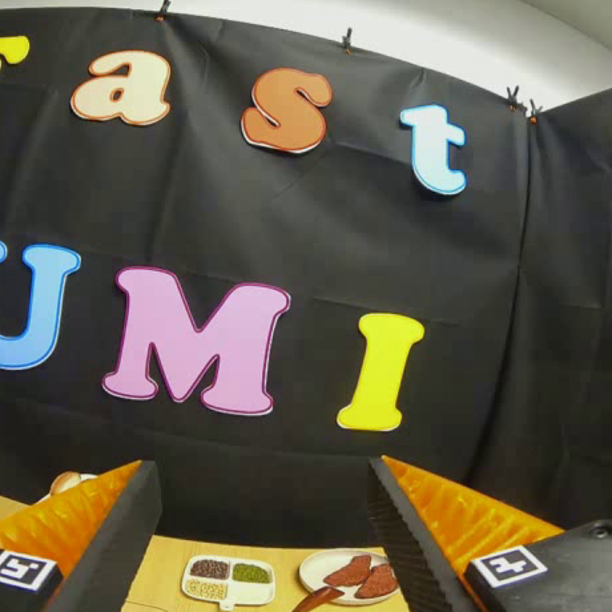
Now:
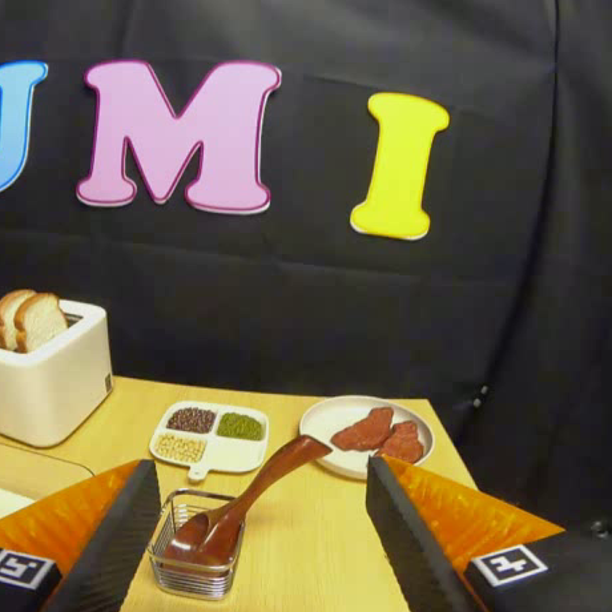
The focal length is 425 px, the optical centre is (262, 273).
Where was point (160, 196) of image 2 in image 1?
[178, 396]
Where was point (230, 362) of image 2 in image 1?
[231, 527]
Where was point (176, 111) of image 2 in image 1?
[197, 325]
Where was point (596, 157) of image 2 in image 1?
[546, 347]
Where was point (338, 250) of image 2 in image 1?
[325, 442]
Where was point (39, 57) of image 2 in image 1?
[72, 246]
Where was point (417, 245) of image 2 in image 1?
[390, 434]
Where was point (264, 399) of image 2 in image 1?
[265, 552]
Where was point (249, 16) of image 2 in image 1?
[266, 231]
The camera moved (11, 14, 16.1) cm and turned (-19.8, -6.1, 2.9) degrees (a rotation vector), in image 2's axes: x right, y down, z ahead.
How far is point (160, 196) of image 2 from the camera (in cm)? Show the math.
Same point in image 1: (178, 396)
Lens distortion: too large to triangulate
Depth by eye ≈ 71.8 cm
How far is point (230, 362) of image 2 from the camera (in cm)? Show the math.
Same point in image 1: (231, 527)
Lens distortion: too large to triangulate
Depth by eye ≈ 78.8 cm
